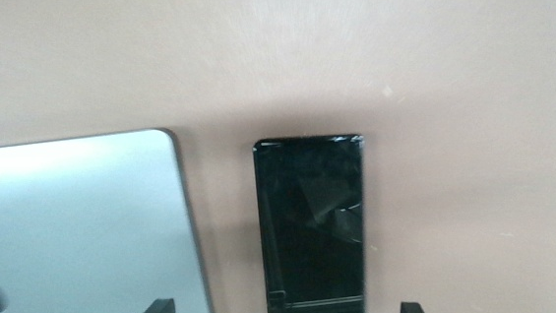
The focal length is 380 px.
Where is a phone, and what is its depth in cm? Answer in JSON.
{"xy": [309, 177], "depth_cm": 24.4}
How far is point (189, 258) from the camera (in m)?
0.256
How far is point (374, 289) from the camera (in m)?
0.276
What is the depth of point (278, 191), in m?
0.246
